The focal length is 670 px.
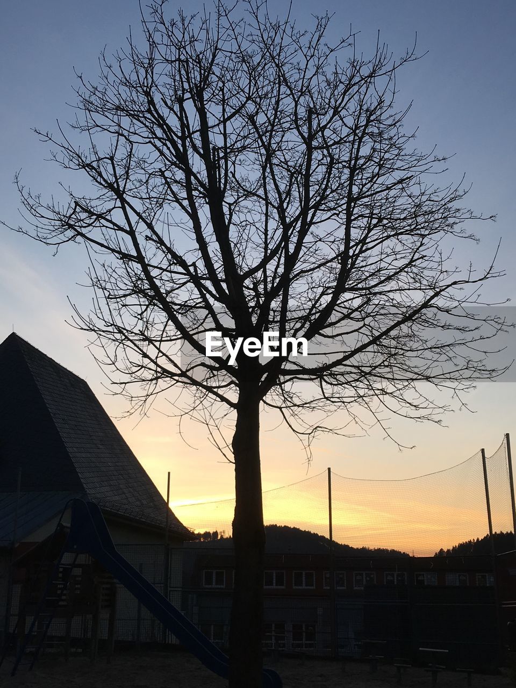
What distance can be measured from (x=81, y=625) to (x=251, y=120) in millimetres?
13094

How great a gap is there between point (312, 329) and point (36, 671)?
7.29 m

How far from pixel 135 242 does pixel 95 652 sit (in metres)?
7.79

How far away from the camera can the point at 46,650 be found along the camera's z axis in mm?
13273

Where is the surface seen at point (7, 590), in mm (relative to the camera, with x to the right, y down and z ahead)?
(-4711, 4650, 12547)

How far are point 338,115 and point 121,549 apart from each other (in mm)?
12990

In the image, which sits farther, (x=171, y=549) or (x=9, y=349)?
(x=9, y=349)

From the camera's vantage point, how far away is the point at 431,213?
324 inches

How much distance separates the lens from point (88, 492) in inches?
720

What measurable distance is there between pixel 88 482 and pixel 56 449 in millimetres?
1418

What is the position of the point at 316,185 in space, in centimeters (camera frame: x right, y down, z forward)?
(71, -192, 804)

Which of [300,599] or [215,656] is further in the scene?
[300,599]

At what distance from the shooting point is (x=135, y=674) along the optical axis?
1054 centimetres

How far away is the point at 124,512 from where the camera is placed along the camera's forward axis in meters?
19.6

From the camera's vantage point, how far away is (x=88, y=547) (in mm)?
10914

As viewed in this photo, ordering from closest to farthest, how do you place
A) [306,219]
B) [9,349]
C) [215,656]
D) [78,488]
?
[306,219]
[215,656]
[78,488]
[9,349]

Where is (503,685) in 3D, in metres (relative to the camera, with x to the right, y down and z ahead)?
(3.59, 4.99, 9.73)

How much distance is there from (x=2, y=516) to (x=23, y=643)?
7.57 meters

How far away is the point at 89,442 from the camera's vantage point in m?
21.6

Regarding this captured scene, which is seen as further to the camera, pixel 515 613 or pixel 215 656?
pixel 515 613

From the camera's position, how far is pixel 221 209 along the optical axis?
26.8 ft

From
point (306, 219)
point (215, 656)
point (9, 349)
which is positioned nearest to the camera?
point (306, 219)

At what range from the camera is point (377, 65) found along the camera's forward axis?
828 cm
